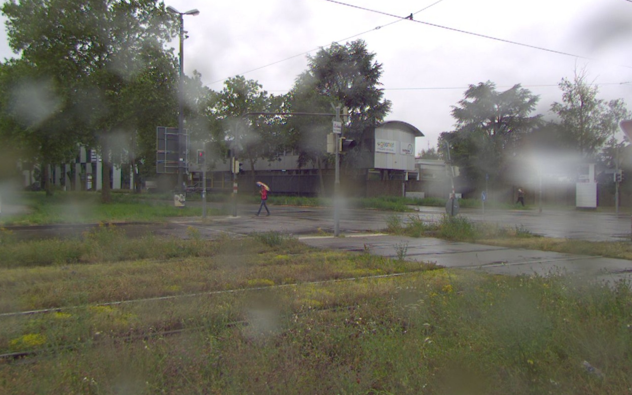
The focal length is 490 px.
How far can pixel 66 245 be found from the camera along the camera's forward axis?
9.08 m

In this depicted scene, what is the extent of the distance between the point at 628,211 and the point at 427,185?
43.2 meters

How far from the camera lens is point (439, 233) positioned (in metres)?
14.7

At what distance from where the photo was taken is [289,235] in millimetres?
12524

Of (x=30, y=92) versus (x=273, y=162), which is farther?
(x=273, y=162)

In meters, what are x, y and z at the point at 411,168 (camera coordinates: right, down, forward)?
(13.71, -3.99, 72.07)

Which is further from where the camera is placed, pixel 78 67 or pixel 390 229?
pixel 78 67

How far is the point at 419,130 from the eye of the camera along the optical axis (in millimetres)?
66366

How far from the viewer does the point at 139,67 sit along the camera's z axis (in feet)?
103

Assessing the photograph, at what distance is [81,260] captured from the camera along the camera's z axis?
27.4 feet

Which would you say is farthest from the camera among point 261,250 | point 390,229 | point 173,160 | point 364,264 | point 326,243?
point 173,160

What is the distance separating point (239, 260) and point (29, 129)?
94.0ft

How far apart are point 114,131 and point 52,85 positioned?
19.1 feet

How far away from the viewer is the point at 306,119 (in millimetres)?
50459

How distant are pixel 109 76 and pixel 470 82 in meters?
62.2

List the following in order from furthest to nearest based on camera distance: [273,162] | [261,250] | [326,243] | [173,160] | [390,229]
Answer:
[273,162]
[173,160]
[390,229]
[326,243]
[261,250]

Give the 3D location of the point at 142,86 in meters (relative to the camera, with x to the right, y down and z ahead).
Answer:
(-10.90, -6.66, 29.78)

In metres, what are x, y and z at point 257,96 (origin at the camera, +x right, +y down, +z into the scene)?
(-6.96, -11.49, 57.20)

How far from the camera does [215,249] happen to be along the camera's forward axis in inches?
417

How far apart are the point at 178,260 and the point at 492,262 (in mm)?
5849

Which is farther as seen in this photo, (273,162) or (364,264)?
(273,162)

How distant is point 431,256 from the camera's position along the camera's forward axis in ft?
31.0

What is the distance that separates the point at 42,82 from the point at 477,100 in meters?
63.0
